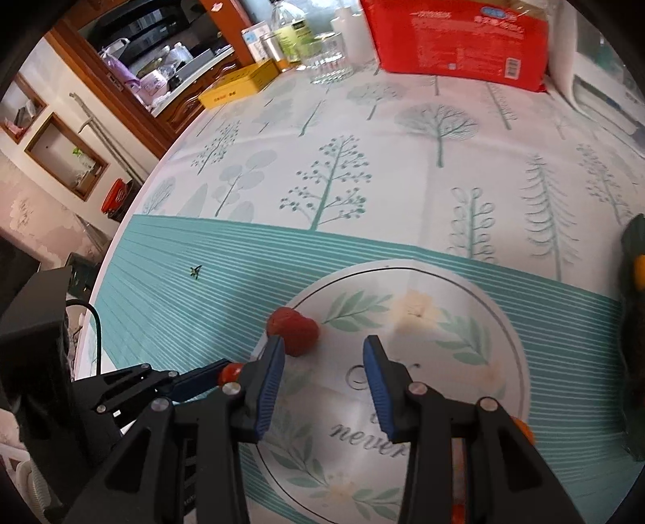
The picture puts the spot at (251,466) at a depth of 5.6 inches.
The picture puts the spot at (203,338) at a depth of 7.8 inches.
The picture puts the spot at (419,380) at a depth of 5.3 inches.
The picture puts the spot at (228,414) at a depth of 2.6 inches.
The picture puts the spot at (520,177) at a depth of 6.3 inches.
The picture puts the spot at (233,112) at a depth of 15.0 inches.
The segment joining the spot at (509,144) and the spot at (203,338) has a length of 14.2 inches.
